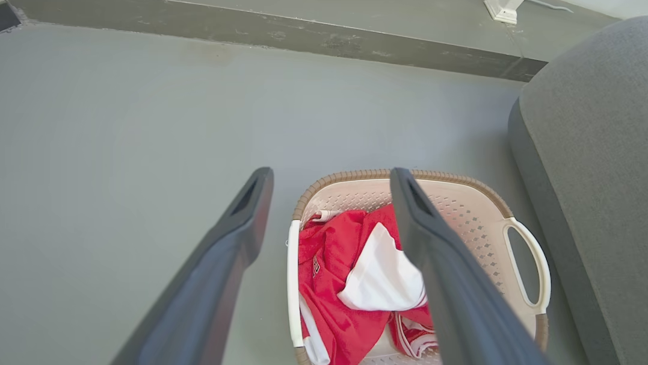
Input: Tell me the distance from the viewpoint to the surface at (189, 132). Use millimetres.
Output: 465 millimetres.
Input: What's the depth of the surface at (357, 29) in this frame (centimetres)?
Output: 55.1 centimetres.
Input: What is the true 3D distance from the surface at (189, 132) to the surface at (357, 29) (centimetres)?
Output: 36.6 centimetres.
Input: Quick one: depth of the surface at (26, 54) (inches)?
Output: 17.5 inches.
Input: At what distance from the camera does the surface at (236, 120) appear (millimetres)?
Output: 493 millimetres.
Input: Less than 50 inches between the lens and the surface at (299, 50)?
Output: Yes.
